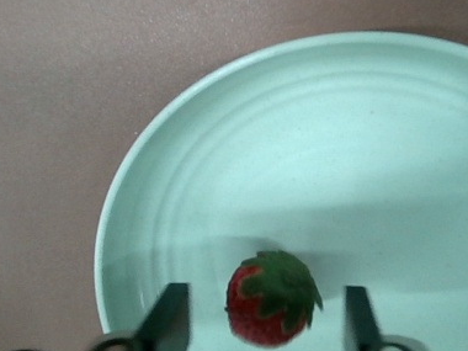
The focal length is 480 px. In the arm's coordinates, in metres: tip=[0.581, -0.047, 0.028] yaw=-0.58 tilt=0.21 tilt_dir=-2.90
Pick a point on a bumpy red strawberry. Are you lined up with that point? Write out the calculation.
Bumpy red strawberry: pixel (271, 292)
Going straight down, the gripper lands at: (271, 309)
Gap right in the image ≈ -0.001 m
Gap up in the image ≈ 0.005 m
Image right, in the arm's axes = (cos(yaw), sin(yaw)) = (cos(-0.58), sin(-0.58)) = (0.836, -0.548)
Image up, in the arm's axes = (-sin(yaw), cos(yaw)) = (0.548, 0.836)
Move = gap right · image right + gap up · image up = -0.001 · (0.836, -0.548) + 0.005 · (0.548, 0.836) = (0.002, 0.005) m
New position = tip + move = (0.581, -0.047) + (0.002, 0.005) = (0.583, -0.042) m
Length of the move = √(0.002² + 0.005²) = 0.005 m
Lined up (within 0.02 m)? 0.005 < 0.02, so yes
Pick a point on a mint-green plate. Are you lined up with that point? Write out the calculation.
Mint-green plate: pixel (430, 175)
Going straight down, the gripper lands at: (271, 309)
Gap right in the image ≈ 0.057 m
Gap up in the image ≈ 0.046 m
Image right, in the arm's axes = (cos(yaw), sin(yaw)) = (cos(-0.58), sin(-0.58)) = (0.836, -0.548)
Image up, in the arm's axes = (-sin(yaw), cos(yaw)) = (0.548, 0.836)
Move = gap right · image right + gap up · image up = 0.057 · (0.836, -0.548) + 0.046 · (0.548, 0.836) = (0.073, 0.007) m
New position = tip + move = (0.581, -0.047) + (0.073, 0.007) = (0.654, -0.040) m
Length of the move = √(0.073² + 0.007²) = 0.073 m
Lined up (within 0.02 m)? 0.073 ≥ 0.02, so no
